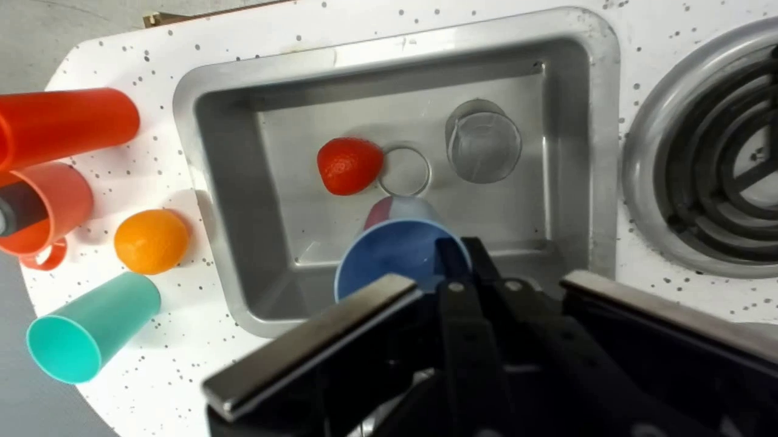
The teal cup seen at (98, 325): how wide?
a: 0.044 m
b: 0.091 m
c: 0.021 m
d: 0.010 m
a
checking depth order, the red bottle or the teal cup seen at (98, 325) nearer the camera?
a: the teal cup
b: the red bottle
b
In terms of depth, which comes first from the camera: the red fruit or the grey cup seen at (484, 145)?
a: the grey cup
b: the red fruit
a
